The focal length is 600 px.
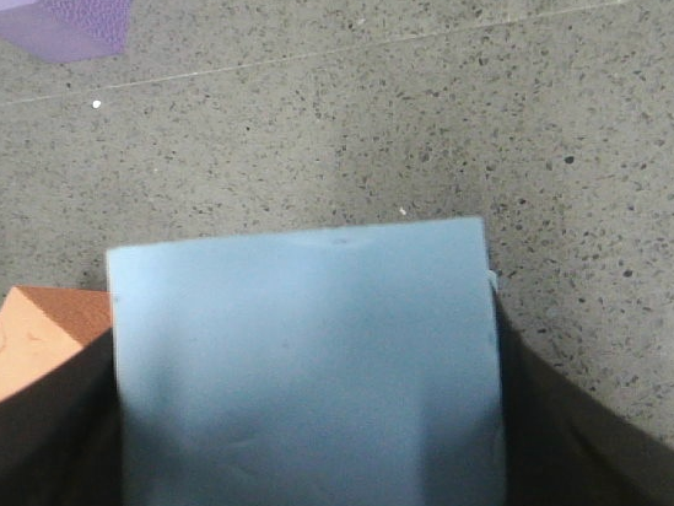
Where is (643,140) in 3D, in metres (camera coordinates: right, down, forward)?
(0.112, -0.041, 0.222)

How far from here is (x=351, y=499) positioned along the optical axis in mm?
90

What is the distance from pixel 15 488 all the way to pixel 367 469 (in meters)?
0.05

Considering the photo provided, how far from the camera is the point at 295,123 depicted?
0.945ft

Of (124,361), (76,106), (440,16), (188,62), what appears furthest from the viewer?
(76,106)

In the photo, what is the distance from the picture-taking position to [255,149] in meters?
0.30

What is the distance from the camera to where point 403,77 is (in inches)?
10.50

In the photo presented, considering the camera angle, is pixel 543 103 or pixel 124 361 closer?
pixel 124 361

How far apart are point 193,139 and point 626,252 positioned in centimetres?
21.1

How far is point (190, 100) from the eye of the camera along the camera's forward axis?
1.043 feet

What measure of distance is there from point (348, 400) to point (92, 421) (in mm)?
36

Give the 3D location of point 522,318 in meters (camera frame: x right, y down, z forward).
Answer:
(0.070, 0.025, 0.232)

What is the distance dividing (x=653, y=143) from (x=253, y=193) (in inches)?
6.77

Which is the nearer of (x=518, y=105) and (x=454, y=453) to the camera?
(x=454, y=453)

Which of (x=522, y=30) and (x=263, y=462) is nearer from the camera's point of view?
(x=263, y=462)

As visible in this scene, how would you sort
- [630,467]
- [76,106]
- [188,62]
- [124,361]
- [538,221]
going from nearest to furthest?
1. [630,467]
2. [124,361]
3. [538,221]
4. [188,62]
5. [76,106]

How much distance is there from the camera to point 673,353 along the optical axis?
0.21 m

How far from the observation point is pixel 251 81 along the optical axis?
303 mm

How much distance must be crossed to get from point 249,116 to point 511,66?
128 mm

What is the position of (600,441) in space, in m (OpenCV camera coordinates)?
(0.032, 0.023, 0.076)

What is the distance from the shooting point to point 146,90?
13.11 inches

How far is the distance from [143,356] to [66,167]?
298 mm

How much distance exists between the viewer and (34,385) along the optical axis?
0.08 meters
